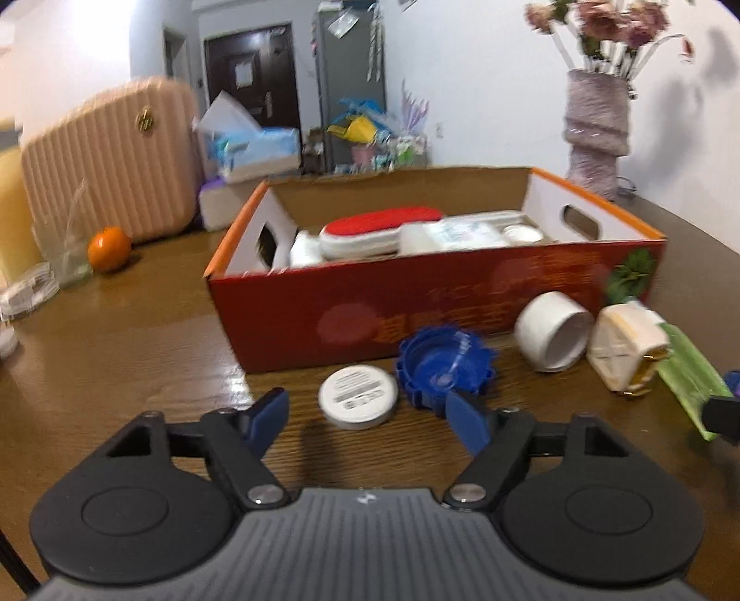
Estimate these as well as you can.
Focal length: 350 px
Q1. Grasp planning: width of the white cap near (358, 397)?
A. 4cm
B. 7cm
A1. A

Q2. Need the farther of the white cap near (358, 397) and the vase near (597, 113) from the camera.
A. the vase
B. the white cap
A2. A

